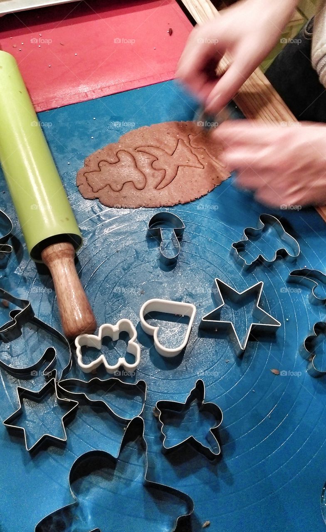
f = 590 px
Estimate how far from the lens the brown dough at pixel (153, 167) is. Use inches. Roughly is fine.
29 inches

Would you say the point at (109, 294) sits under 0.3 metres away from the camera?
no

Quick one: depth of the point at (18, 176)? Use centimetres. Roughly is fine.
65 centimetres

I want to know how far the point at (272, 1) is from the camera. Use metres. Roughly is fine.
0.69 metres

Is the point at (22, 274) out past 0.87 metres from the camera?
no

